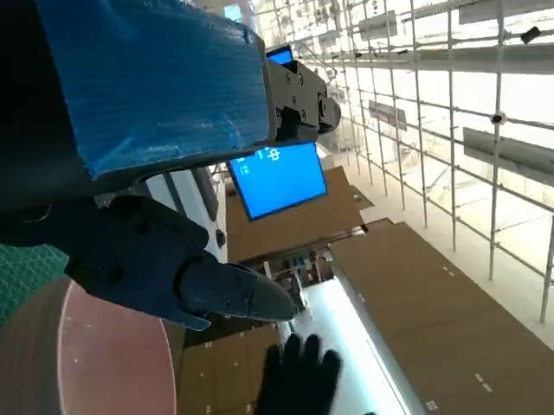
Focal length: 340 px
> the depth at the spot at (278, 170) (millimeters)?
1296 millimeters
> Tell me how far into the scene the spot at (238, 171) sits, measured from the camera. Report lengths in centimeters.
124.5 centimeters
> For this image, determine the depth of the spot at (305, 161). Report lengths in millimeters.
1324 millimeters
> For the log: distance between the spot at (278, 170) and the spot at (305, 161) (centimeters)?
11.9 centimeters
